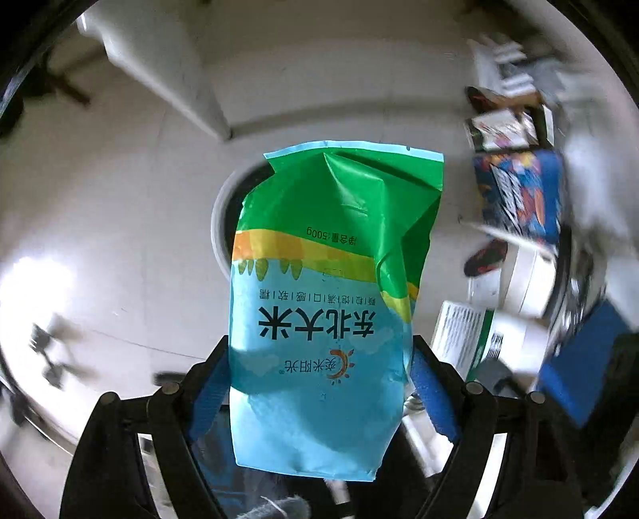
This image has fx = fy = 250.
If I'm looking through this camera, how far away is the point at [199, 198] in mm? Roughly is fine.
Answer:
561
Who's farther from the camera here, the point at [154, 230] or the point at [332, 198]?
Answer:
point at [154, 230]
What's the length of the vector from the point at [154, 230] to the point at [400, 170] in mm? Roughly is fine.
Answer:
679
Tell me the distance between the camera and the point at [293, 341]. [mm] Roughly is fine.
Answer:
95
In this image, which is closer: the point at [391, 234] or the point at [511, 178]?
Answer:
point at [391, 234]
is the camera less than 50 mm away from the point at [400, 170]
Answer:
No
